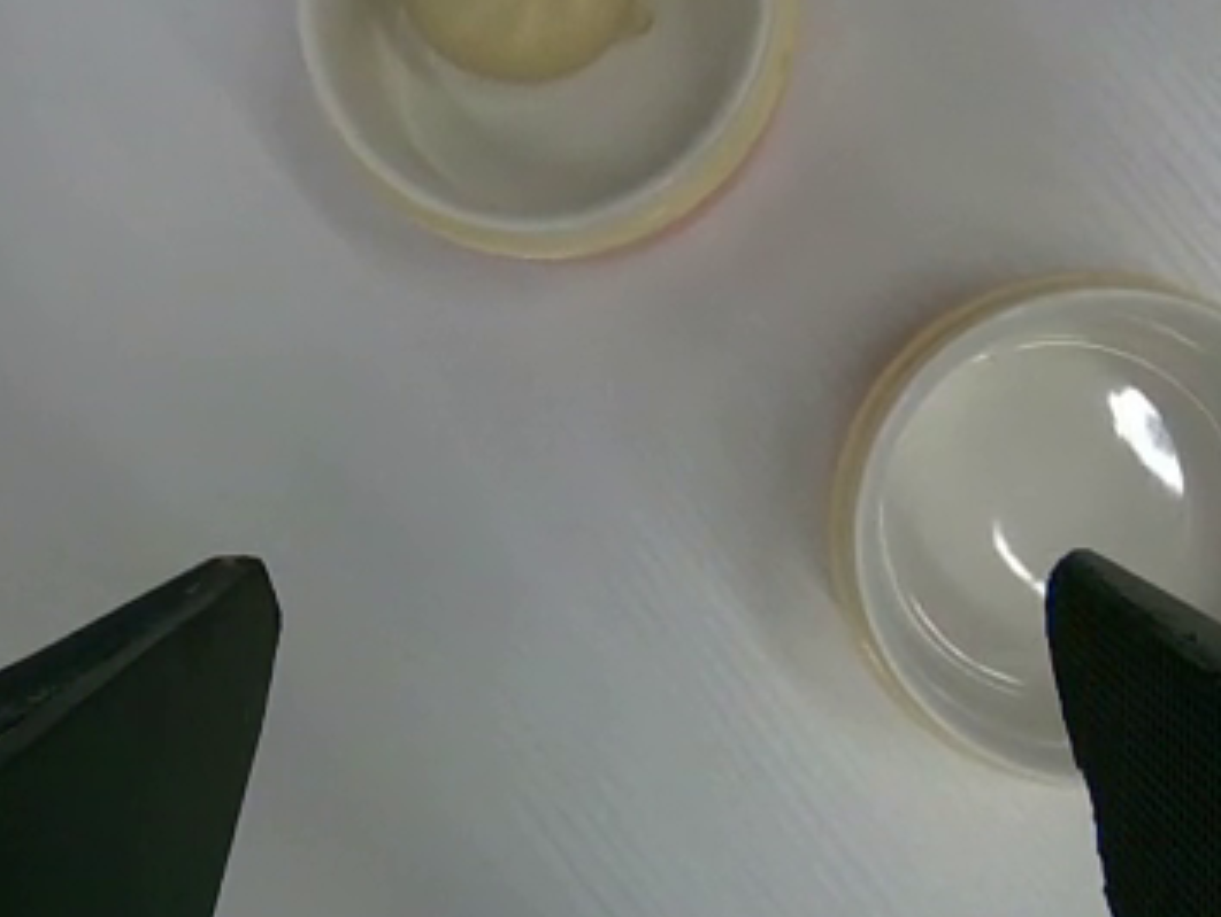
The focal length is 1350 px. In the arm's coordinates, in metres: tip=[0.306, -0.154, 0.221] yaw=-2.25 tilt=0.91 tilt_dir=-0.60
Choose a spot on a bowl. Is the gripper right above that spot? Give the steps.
Bowl: at (594, 160)
Spot straight below the gripper: (736, 511)
Error right in the image ≈ -0.035 m
Error up in the image ≈ 0.090 m
Image right, in the arm's axes = (cos(yaw), sin(yaw)) = (cos(-2.25), sin(-2.25)) = (-0.628, -0.778)
Image up, in the arm's axes = (-sin(yaw), cos(yaw)) = (0.778, -0.628)
Move = error right × image right + error up × image up = -0.035 × (-0.628, -0.778) + 0.090 × (0.778, -0.628) = (0.092, -0.029) m
Goal = tip + move = (0.306, -0.154) + (0.092, -0.029) = (0.398, -0.183) m
Length of the move = √(0.092² + (-0.029)²) = 0.096 m
Lined up (within 0.02 m)? 0.096 ≥ 0.02, so no
